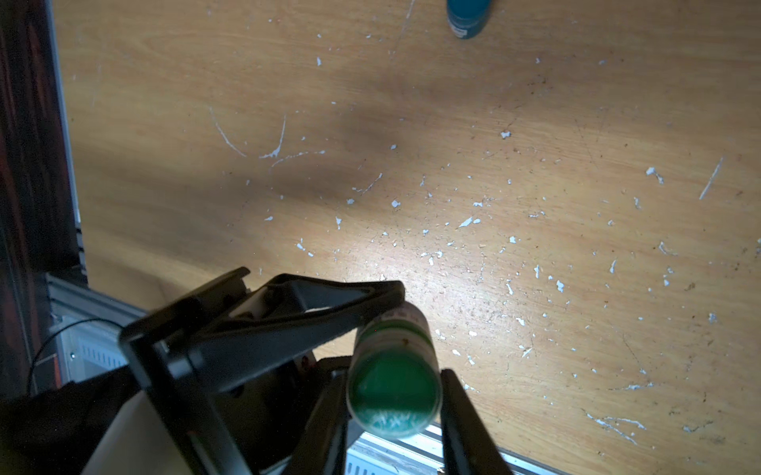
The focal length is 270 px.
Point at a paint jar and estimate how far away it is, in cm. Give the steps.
Location: (394, 380)
Endpoints: (347, 380), (437, 363)
Size in the image = sqrt((437 - 347)**2 + (380 - 363)**2) = 92 px
Real size ~ 3.0 cm
Distance from the camera = focal length * real size / size in the image = 270 * 3.0 / 92 = 8.8 cm
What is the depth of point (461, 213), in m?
0.261
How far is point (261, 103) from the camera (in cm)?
28.7
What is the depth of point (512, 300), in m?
0.268
